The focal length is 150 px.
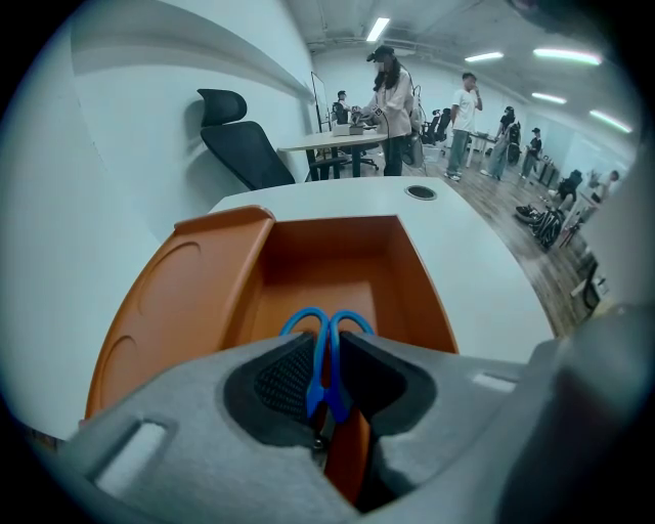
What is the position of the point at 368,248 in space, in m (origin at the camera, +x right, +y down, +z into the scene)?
(0.044, -0.011, 0.161)

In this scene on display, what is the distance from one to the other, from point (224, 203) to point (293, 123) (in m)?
1.917

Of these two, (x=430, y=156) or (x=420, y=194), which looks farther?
(x=430, y=156)

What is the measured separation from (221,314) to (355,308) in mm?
104

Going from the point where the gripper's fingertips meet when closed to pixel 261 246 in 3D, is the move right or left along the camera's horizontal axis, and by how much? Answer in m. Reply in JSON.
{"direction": "left", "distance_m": 0.059}

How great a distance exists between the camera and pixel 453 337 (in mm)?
62

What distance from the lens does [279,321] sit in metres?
0.131

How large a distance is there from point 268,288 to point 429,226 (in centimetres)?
23.1

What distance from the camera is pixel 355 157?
119.2 cm

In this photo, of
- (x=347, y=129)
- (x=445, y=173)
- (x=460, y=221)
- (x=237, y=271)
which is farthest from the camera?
(x=445, y=173)

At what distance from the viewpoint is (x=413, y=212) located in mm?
229

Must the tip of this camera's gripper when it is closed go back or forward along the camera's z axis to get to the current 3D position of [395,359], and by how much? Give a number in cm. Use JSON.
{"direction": "back", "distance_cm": 5.2}

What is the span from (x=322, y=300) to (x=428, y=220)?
20.1 cm

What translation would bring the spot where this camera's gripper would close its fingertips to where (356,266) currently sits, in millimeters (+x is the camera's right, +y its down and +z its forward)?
(23, -45, 53)

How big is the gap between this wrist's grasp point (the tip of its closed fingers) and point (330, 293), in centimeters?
4.2

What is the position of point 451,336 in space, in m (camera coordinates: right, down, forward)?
(0.064, 0.040, 0.062)

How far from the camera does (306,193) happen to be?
12.56 inches

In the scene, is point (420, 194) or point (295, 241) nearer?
point (295, 241)

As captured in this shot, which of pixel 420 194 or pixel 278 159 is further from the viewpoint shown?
pixel 278 159

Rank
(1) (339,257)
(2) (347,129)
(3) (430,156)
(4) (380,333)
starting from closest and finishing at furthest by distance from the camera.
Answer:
(4) (380,333) < (1) (339,257) < (2) (347,129) < (3) (430,156)

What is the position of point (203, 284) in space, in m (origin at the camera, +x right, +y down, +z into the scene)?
(-0.089, 0.018, 0.093)

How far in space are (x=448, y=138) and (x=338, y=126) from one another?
3652 millimetres

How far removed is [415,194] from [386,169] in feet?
4.930

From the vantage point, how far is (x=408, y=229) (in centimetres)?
20.4

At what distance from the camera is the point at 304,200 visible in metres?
0.300

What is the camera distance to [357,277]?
6.04 inches

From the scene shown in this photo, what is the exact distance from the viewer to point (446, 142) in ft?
8.785
